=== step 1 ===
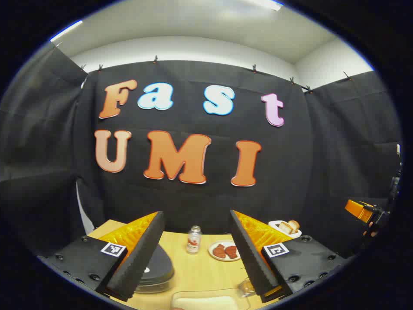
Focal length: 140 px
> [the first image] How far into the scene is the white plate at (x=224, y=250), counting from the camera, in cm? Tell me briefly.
About 54.5 cm.
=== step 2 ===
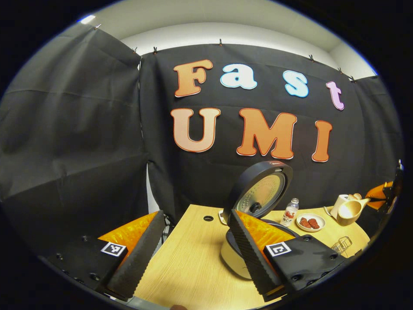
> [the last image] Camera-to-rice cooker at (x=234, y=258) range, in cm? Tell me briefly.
29.7 cm or so.
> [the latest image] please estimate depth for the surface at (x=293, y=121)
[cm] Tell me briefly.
69.8 cm from the camera.
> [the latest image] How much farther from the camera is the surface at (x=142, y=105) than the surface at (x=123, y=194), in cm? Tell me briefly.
16.8 cm more distance.
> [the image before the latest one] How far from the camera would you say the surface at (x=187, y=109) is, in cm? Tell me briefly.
Roughly 79.3 cm from the viewpoint.
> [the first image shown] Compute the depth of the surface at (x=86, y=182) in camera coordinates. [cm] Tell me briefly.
Approximately 74.6 cm.
